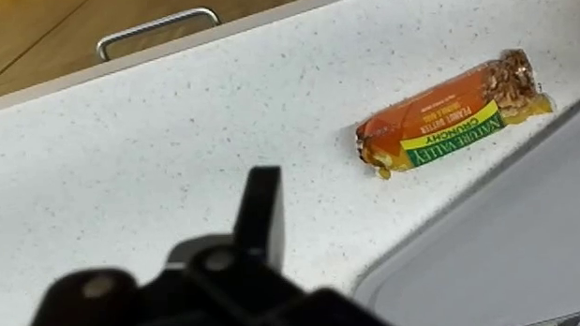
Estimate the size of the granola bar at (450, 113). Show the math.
Physical size ≈ 12.3 cm
Opposite edges: (358, 151), (534, 79)
Size in the image = √((534 - 358)² + (151 - 79)²) = 190 px
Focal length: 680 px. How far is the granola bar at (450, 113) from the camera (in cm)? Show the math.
Depth = focal length × physical size / size in the image = 680 × 12.3 / 190 = 44.0 cm
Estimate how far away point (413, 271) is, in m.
0.520
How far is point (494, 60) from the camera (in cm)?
45.1
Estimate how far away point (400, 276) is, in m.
0.522
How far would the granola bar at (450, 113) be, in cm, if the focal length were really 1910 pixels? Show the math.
Depth = focal length × physical size / size in the image = 1910 × 12.3 / 190 = 123.6 cm
